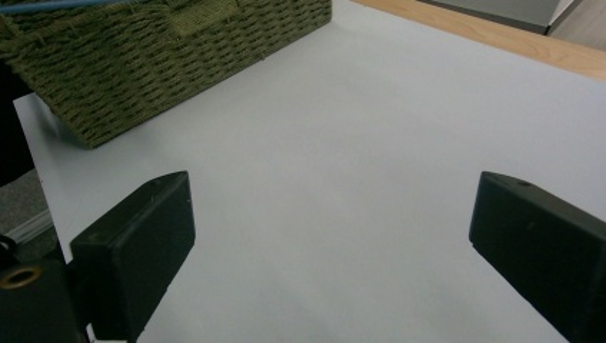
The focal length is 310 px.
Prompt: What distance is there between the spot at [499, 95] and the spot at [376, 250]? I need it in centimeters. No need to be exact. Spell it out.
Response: twenty-three centimetres

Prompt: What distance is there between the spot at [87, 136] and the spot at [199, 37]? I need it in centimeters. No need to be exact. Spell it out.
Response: sixteen centimetres

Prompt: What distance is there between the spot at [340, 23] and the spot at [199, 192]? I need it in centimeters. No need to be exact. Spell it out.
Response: thirty-three centimetres

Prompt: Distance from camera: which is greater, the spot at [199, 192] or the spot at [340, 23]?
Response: the spot at [340, 23]

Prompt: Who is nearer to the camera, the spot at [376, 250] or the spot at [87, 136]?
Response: the spot at [376, 250]

